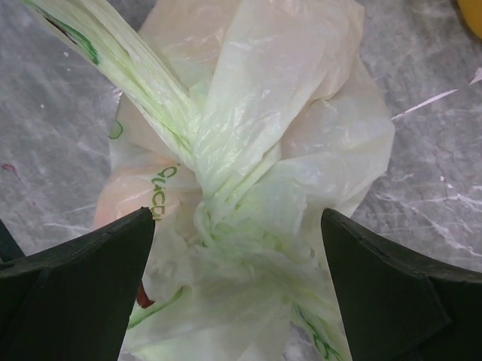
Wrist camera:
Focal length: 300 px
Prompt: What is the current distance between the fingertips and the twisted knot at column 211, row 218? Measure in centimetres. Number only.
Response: 1.5

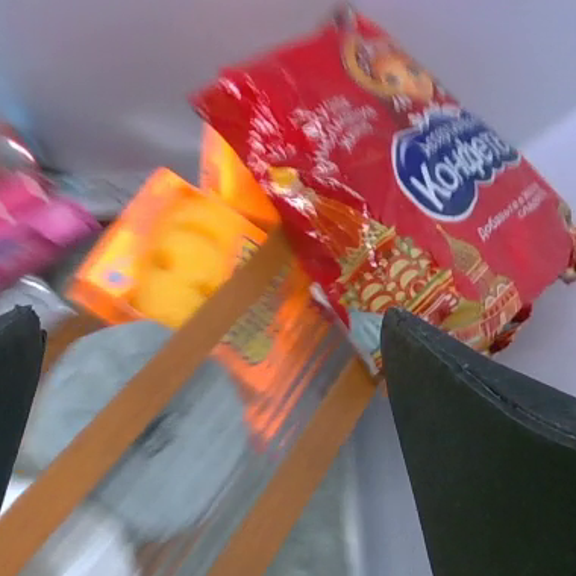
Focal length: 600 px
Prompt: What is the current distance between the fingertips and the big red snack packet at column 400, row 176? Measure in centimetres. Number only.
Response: 21.3

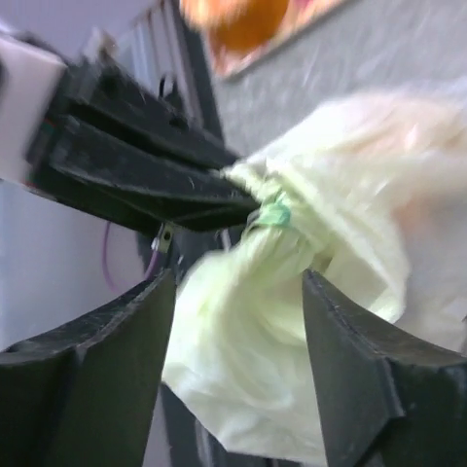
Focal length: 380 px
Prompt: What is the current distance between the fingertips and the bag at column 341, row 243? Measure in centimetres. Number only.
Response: 5.9

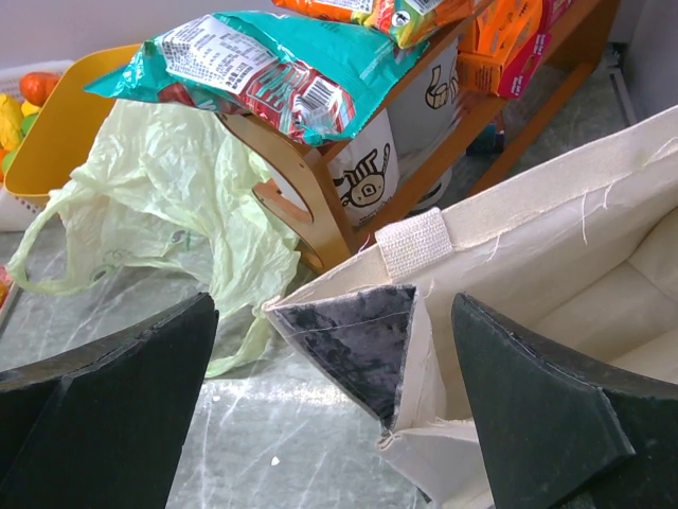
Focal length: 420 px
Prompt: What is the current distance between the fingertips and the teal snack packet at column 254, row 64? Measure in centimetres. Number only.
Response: 15.2

